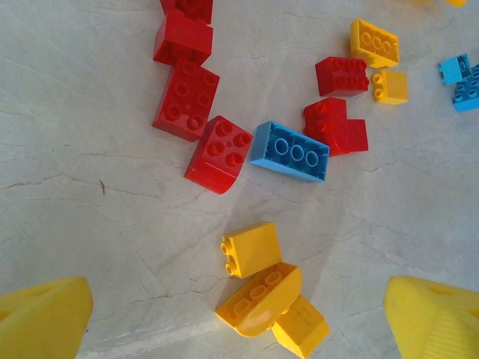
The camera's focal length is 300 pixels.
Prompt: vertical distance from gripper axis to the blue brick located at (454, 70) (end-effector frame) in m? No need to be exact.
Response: 0.04 meters up relative to the gripper axis.

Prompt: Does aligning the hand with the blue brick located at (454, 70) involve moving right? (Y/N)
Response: Y

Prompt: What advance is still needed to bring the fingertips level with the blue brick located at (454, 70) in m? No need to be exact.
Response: Estimated 0.33 meters.

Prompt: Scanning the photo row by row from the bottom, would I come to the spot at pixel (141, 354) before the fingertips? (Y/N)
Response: Y.

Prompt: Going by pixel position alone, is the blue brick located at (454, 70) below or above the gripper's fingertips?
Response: The blue brick located at (454, 70) appears above the gripper's fingertips in the image.

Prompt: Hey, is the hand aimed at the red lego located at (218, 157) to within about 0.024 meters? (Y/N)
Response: Y

